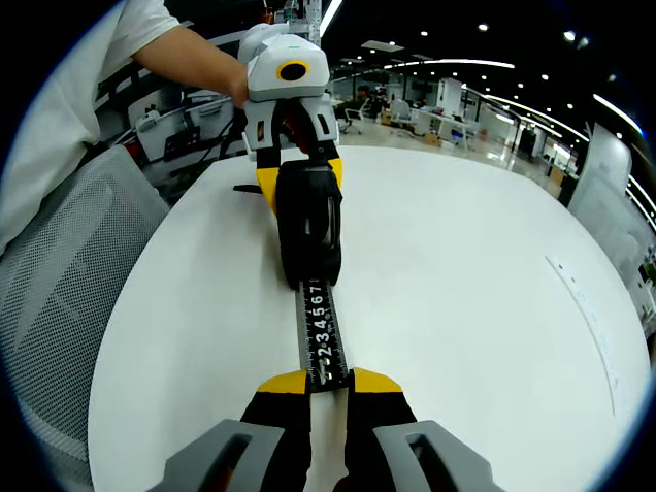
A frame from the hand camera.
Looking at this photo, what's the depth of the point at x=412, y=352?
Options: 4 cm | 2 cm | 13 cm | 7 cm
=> 13 cm
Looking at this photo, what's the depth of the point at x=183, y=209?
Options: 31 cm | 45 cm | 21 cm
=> 31 cm
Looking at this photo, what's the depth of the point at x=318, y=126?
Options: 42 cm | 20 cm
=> 20 cm
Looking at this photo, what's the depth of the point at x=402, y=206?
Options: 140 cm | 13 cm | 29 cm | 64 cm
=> 29 cm
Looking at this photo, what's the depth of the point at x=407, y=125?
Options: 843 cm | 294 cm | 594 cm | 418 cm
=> 418 cm
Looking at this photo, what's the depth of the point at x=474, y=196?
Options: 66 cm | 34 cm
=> 34 cm
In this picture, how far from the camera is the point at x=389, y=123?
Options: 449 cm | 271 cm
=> 449 cm
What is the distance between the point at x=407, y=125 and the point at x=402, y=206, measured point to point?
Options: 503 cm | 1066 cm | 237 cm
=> 503 cm
